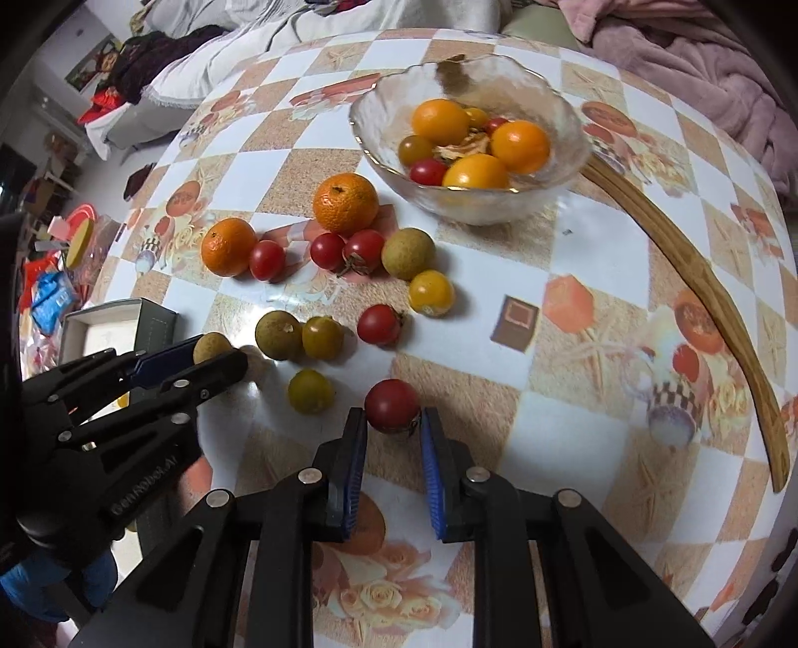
When swapping the yellow tomato at (x=430, y=289) and the red tomato at (x=267, y=259), which object travels toward the left of the frame: the yellow tomato at (x=430, y=289) or the red tomato at (x=267, y=259)? the yellow tomato
Two claims: the yellow tomato at (x=430, y=289) is to the left of the red tomato at (x=267, y=259), or the yellow tomato at (x=430, y=289) is to the right of the red tomato at (x=267, y=259), from the camera's view. Which direction appears in the false claim: right or left? left
